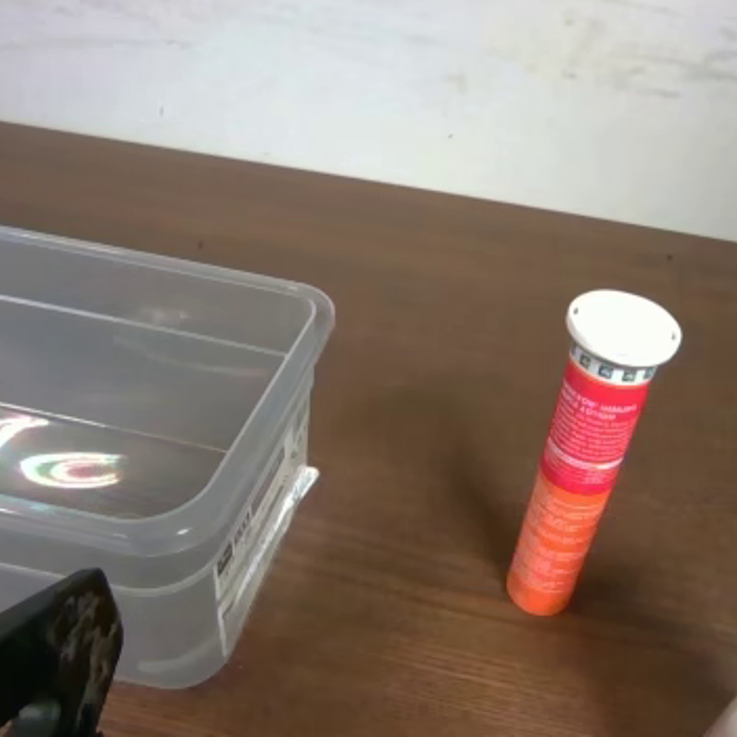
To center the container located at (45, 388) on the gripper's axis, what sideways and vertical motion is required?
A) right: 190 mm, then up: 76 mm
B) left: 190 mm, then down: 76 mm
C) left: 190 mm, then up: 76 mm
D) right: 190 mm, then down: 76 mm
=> B
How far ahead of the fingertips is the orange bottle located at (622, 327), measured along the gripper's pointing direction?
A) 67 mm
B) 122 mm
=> B
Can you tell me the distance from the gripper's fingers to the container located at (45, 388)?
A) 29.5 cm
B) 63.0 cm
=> A
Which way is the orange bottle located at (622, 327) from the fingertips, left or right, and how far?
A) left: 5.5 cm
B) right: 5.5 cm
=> B
